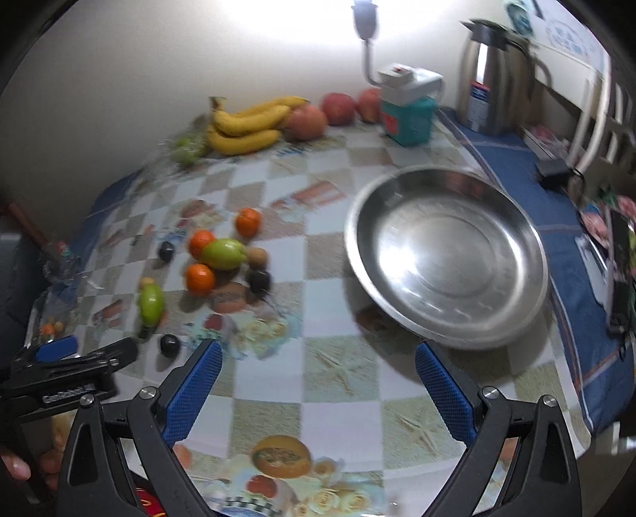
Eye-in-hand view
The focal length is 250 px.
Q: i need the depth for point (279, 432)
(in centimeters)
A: Around 17.5 centimeters.
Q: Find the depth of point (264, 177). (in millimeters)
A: Around 367 millimeters.
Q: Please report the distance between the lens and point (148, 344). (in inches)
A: Around 9.6 inches.
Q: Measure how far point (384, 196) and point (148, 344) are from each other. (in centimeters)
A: Around 34.8 centimeters.
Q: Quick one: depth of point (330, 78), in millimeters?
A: Around 405 millimeters.
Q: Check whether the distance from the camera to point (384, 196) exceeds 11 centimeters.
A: Yes.
